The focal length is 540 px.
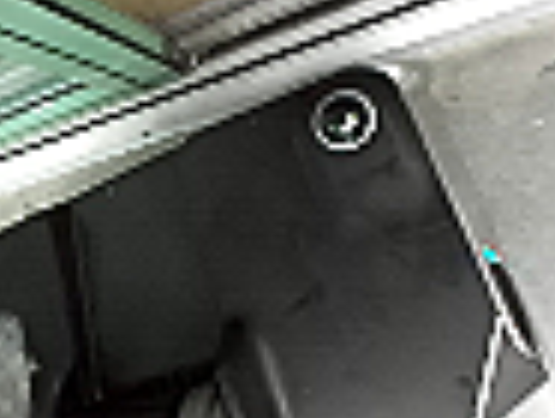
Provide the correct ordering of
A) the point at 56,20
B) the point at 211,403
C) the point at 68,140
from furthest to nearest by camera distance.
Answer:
the point at 68,140, the point at 56,20, the point at 211,403

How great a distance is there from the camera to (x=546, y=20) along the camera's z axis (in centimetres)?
71.6

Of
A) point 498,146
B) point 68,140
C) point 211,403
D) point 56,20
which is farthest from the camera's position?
point 68,140

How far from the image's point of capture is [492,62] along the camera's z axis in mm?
735

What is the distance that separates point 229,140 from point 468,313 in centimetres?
25.3

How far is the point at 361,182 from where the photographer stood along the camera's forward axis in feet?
1.547

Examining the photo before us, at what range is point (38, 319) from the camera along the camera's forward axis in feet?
1.945

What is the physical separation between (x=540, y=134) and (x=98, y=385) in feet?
1.948

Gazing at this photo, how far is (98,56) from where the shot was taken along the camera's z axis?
2.207ft

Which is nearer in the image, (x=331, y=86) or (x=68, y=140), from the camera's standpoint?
(x=331, y=86)

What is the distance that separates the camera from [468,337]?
0.438m

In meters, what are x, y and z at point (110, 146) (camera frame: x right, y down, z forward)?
(-0.284, -0.107, 0.888)

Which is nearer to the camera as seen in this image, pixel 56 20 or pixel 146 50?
pixel 56 20

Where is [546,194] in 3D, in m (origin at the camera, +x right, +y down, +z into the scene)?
(0.313, -0.018, 0.689)

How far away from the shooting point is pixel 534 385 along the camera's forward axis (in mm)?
486

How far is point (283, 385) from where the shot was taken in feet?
1.555

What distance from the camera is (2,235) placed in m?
0.635

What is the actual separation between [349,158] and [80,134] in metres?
0.585

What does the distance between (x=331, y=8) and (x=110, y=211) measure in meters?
0.411

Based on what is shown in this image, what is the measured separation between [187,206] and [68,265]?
19.0cm

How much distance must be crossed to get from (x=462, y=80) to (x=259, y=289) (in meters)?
0.431

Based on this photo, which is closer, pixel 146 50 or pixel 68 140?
pixel 146 50

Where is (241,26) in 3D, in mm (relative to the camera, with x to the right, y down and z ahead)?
(-54, -269, 794)
